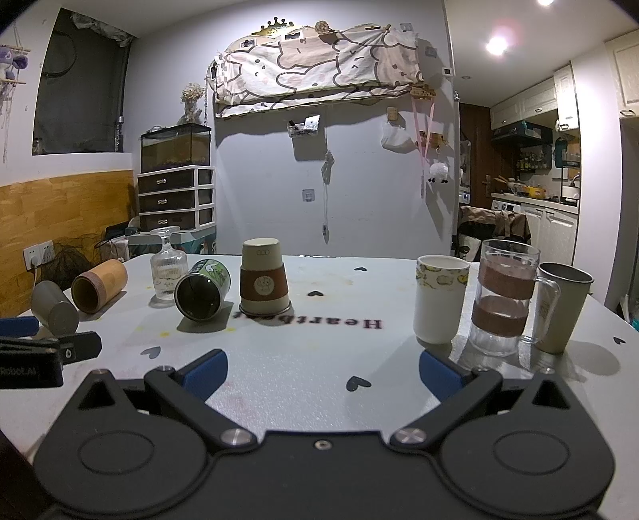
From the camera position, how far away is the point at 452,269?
30.0 cm

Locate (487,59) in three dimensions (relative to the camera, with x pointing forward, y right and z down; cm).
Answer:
(150.7, 119.5, -162.0)

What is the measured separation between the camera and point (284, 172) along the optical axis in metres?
1.25

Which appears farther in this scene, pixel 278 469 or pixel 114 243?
pixel 114 243

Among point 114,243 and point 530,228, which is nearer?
point 114,243

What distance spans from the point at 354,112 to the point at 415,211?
1.660 feet

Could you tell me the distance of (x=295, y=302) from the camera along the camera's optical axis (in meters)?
0.47

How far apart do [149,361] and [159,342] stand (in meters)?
0.04

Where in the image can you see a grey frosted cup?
(54,306)

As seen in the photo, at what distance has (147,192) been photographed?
1.12 m

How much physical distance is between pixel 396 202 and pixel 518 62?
5.458 feet

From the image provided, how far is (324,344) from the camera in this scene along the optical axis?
1.151 feet

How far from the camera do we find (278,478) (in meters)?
0.04

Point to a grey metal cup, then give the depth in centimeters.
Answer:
(563, 306), 25.9 centimeters

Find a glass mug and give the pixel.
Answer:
[505, 296]

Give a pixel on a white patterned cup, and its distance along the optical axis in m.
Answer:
(439, 298), 0.313 m

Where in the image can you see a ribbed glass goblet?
(167, 265)

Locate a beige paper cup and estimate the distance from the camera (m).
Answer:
(263, 280), 0.413 m

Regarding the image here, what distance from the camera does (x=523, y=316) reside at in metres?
0.29

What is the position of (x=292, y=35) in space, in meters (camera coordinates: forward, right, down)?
(1.024, -0.153, -1.116)

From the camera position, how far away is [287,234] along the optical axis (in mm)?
1340

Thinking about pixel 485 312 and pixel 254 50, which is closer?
pixel 485 312

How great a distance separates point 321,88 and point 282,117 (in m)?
0.22
